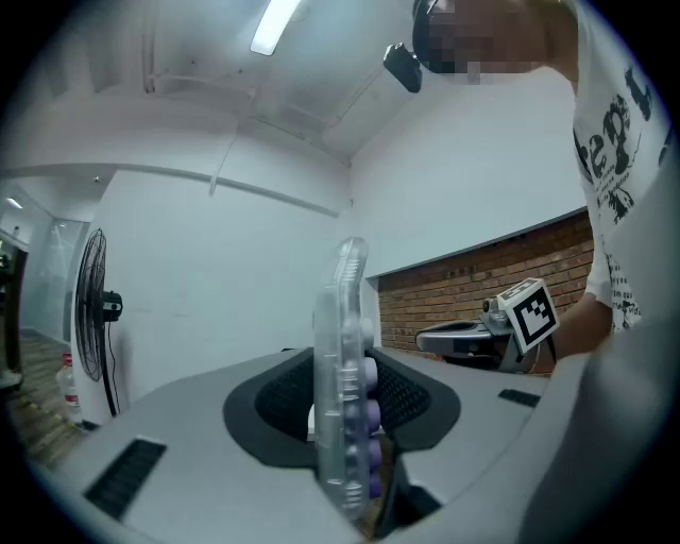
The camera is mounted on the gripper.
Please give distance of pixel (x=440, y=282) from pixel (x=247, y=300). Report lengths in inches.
61.7 in or so.
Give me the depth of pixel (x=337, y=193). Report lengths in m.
1.900 m.
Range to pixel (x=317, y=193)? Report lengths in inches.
67.9 in from the camera.
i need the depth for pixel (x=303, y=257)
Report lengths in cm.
That's 152.9 cm.
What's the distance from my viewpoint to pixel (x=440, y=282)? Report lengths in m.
It's roughly 1.181 m from the lens.
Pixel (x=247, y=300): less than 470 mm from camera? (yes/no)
No
